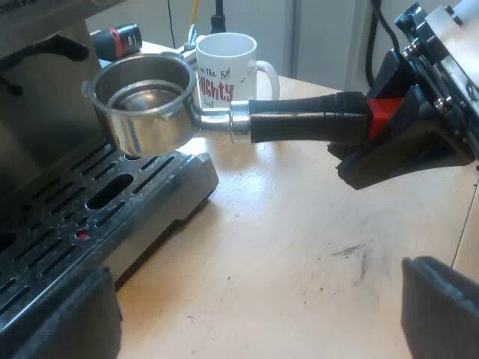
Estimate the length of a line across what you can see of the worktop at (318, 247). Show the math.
Physical span ≈ 29.4 cm
Edges: (160, 247), (457, 247)
Span in the image = 457 - 160 = 297 px
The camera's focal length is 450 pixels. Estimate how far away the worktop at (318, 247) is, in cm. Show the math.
Depth = focal length × physical span / span in the image = 450 × 29.4 / 297 = 44.5 cm
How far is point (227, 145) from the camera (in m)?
0.59
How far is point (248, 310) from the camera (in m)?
0.40
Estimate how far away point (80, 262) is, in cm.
36.6
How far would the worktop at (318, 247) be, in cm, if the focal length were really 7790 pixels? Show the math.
Depth = focal length × physical span / span in the image = 7790 × 29.4 / 297 = 771.1 cm
